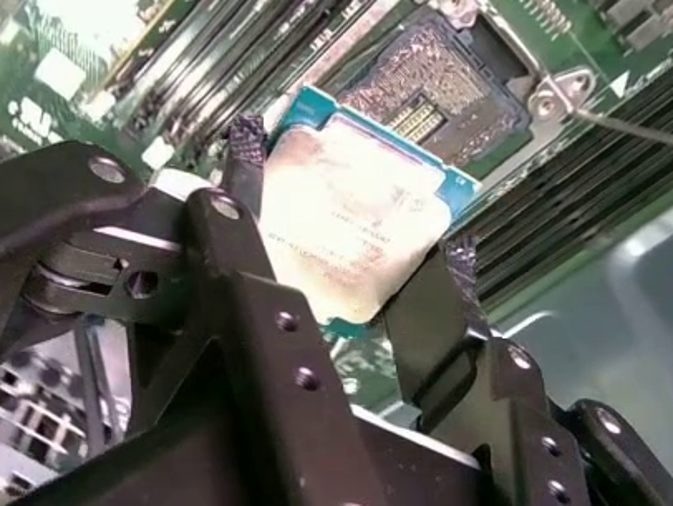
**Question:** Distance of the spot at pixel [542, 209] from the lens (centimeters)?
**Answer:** 24.3 centimeters

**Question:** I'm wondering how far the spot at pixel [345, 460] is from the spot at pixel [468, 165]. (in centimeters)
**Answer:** 17.4 centimeters

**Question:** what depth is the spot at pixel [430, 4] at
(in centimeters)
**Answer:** 19.9 centimeters

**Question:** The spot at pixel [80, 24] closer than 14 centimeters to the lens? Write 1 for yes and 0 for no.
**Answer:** 0

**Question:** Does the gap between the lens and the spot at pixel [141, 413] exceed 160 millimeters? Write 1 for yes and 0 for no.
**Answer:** 0

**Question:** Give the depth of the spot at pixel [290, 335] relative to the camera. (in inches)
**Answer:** 3.3 inches

